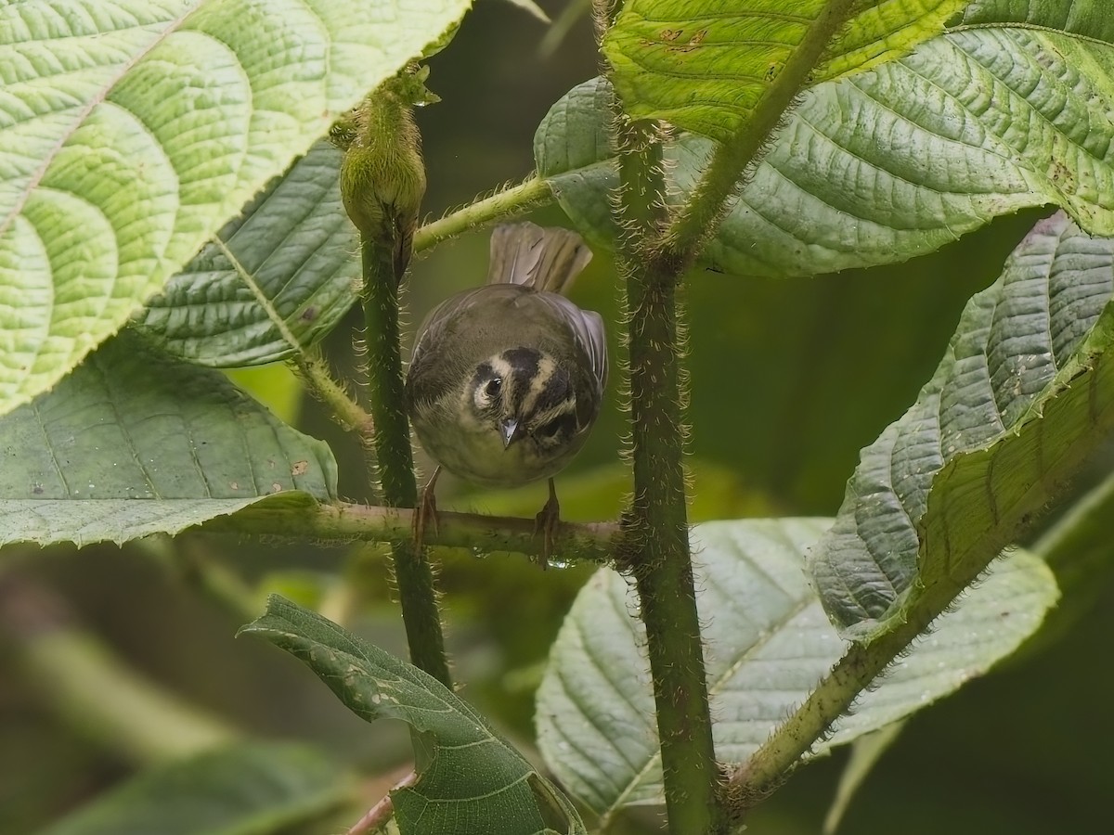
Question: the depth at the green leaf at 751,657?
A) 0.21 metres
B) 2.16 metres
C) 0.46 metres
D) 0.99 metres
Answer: C

